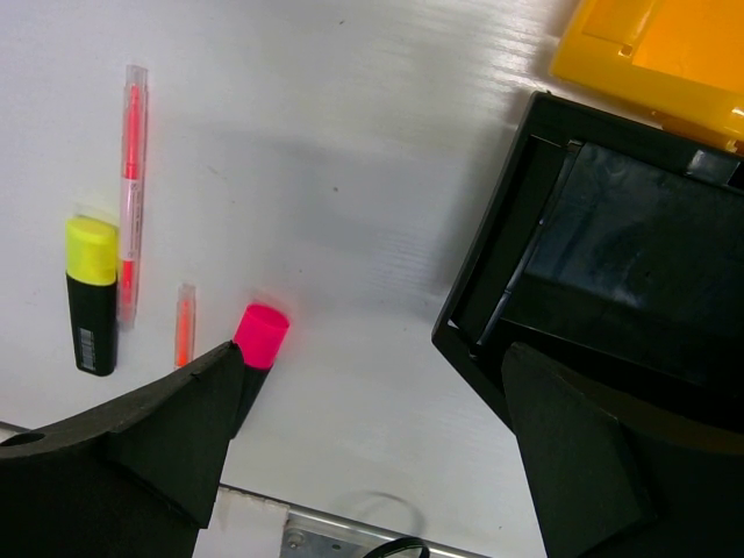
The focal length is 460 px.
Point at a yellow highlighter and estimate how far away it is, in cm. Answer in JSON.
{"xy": [91, 237], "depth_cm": 24.4}
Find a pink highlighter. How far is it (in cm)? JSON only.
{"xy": [264, 326], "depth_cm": 25.2}
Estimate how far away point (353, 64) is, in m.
0.20
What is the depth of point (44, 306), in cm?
28.6
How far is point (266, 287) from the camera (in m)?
0.26
